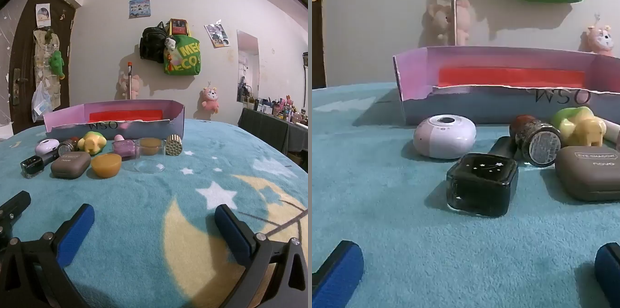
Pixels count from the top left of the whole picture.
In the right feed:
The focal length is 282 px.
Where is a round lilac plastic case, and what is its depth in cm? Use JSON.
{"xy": [445, 137], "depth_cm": 19.6}
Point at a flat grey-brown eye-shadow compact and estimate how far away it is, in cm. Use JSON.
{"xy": [596, 173], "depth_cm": 15.1}
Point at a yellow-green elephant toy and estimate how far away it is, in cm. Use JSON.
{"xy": [578, 127], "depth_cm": 20.5}
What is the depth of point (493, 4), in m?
1.199
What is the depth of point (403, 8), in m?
1.180
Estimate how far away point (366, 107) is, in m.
0.346
